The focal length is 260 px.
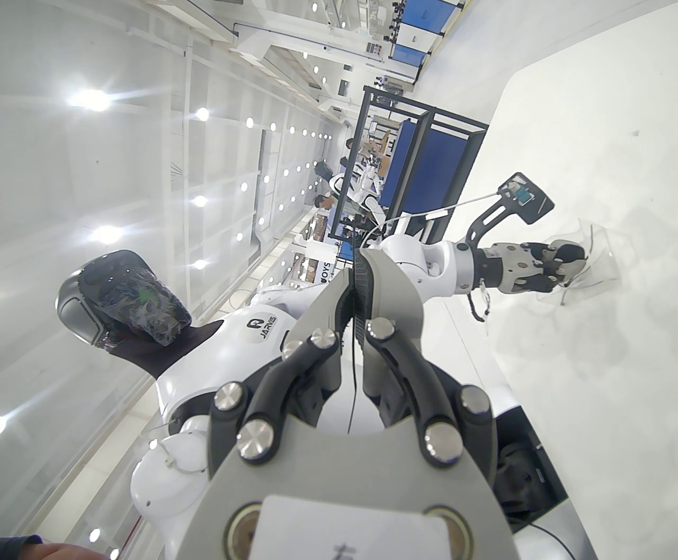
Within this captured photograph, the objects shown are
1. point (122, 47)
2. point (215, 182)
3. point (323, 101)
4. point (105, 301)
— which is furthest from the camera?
point (323, 101)

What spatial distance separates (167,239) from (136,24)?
2561 millimetres

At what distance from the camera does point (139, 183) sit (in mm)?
3021

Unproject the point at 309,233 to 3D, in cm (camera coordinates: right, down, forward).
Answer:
(-76.2, -85.0, 623.6)

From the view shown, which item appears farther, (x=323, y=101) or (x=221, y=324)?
(x=323, y=101)

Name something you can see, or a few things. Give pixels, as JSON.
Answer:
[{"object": "black strip", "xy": [354, 372]}]

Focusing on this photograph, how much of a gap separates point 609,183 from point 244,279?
6137 mm

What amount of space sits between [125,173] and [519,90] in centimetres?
378.6

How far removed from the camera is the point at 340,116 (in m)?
6.287

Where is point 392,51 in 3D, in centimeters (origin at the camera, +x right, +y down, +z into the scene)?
(104.0, -442.5, 499.9)

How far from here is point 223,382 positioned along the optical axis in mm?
433

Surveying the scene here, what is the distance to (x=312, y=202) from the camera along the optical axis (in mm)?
6500

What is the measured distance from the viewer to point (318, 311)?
10.2 cm

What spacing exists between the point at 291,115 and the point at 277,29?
79.93 inches

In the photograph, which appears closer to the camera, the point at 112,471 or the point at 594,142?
the point at 594,142

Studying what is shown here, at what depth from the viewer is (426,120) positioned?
1.284 m

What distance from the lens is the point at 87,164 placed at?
95.22 inches

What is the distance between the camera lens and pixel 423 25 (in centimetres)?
427.1
